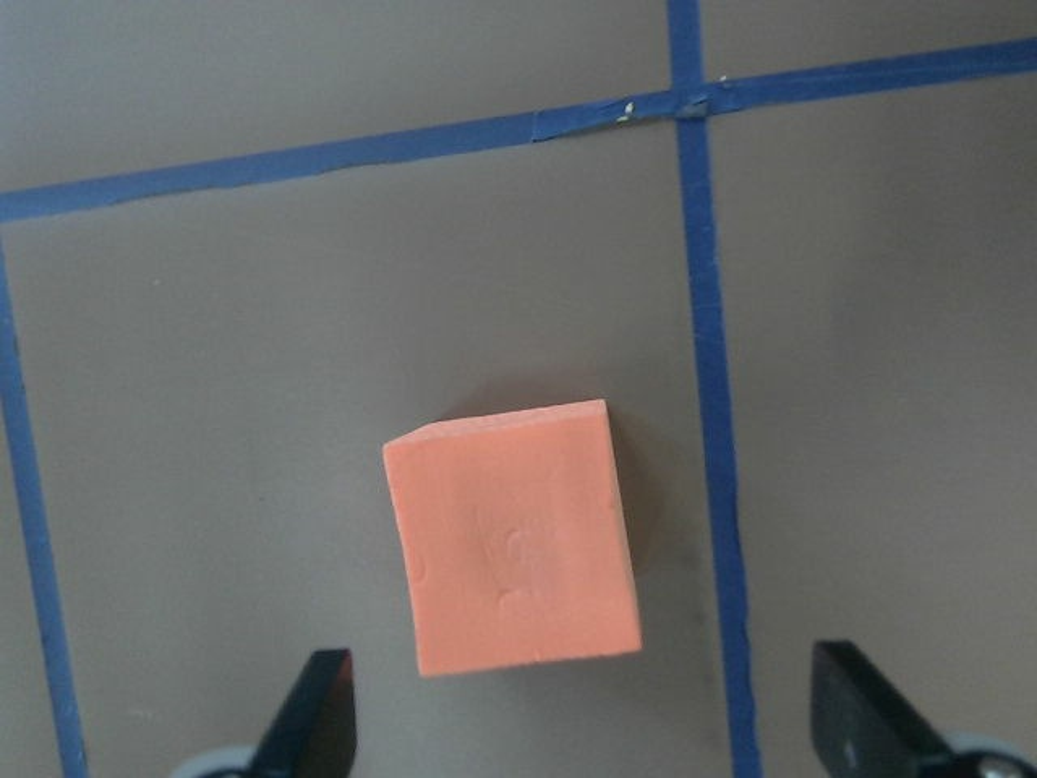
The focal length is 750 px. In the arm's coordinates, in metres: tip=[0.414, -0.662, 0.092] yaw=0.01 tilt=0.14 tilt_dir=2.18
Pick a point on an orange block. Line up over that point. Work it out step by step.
Orange block: at (506, 498)
Going straight down, the gripper lands at: (579, 619)
Offset right in the picture: about -0.018 m
Offset up in the picture: about 0.031 m
Picture right, in the arm's axes = (cos(yaw), sin(yaw)) = (cos(0.01), sin(0.01)) = (1.000, 0.010)
Picture up, in the arm's axes = (-sin(yaw), cos(yaw)) = (-0.010, 1.000)
Move = offset right * picture right + offset up * picture up = -0.018 * (1.000, 0.010) + 0.031 * (-0.010, 1.000) = (-0.018, 0.031) m
New position = tip + move = (0.414, -0.662) + (-0.018, 0.031) = (0.396, -0.631) m
Length of the move = sqrt((-0.018)^2 + 0.031^2) = 0.036 m
Lined up to begin with (within 0.02 m)? 0.036 >= 0.02, so no
